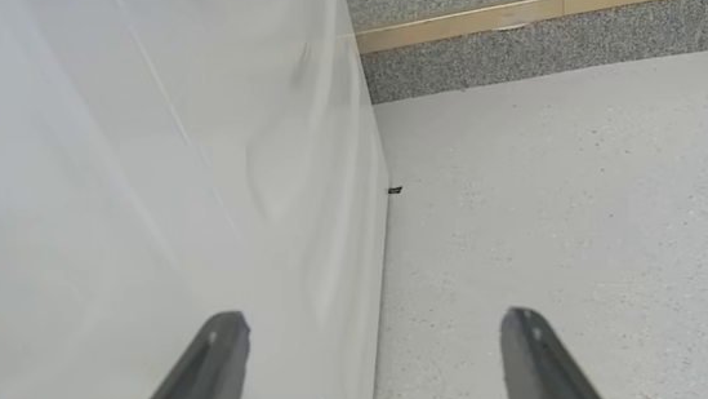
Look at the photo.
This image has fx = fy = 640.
[request] Depth reading at pixel <40, 226>, in inches? Format: JSON
[reply] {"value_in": 9.7}
[request] Depth reading at pixel <530, 167>, in inches? Format: JSON
[reply] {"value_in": 29.9}
[request] Depth reading at pixel <27, 75>, in inches? Format: JSON
[reply] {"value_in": 7.9}
[request] Depth reading at pixel <617, 80>, in inches? Format: JSON
[reply] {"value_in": 33.2}
[request] Depth reading at pixel <44, 327>, in inches? Format: JSON
[reply] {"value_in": 11.4}
[request] Depth reading at pixel <29, 35>, in inches? Format: JSON
[reply] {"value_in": 7.7}
